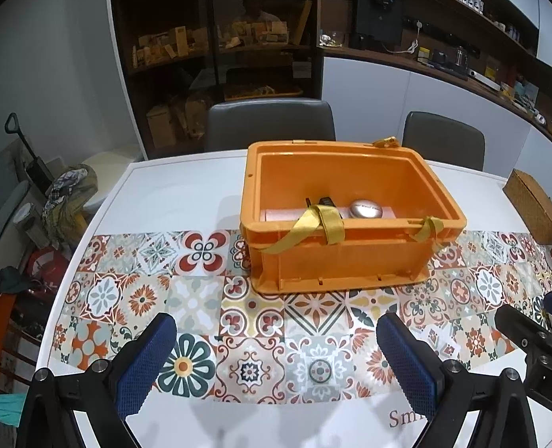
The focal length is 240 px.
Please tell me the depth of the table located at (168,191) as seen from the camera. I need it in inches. About 21.3in from the camera.
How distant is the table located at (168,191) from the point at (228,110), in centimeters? 29.1cm or so.
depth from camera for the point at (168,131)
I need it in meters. 1.106m from the camera.
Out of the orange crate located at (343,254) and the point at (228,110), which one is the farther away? The farther one is the point at (228,110).
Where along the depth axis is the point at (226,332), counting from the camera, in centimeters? 30.9cm, roughly.
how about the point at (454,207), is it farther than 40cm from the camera Nope.
